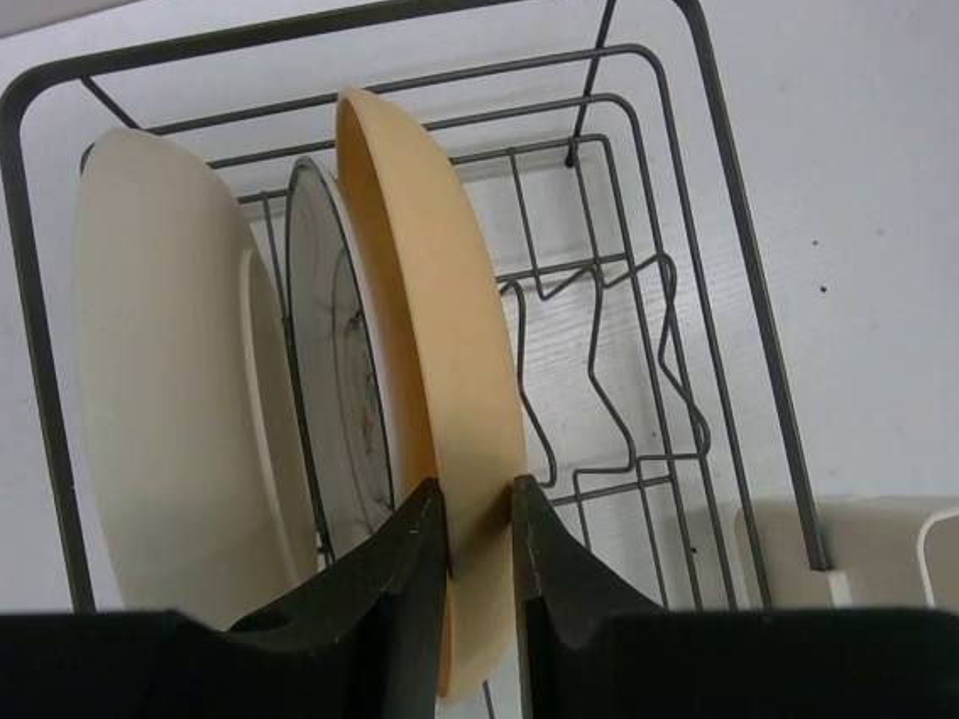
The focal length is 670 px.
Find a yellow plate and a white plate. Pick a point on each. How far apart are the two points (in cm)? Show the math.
Yellow plate: pixel (457, 417), depth ≈ 14.0 cm
White plate: pixel (190, 425), depth ≈ 14.9 cm
Difference in the image plane ≈ 6.0 cm
Depth difference = 14.9 - 14.0 = 0.9 cm
Straight-line distance = √(difference in the image plane² + depth difference²) = √(6.0² + 0.9²) = 6.1 cm
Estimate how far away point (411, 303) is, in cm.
13.8
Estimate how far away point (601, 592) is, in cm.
8.2
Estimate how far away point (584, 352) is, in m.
0.340
